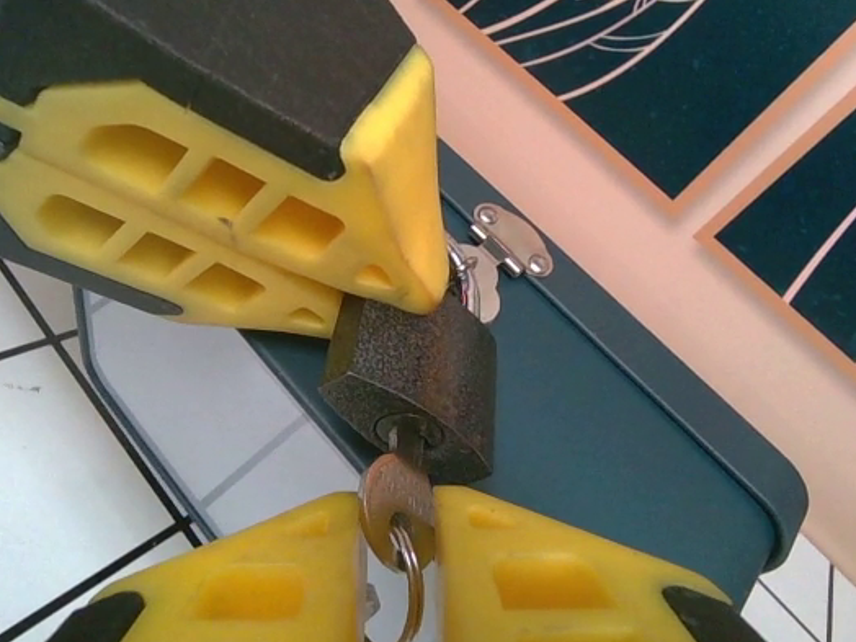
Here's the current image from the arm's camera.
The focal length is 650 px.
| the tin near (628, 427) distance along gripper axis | 4 cm |
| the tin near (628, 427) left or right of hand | right |
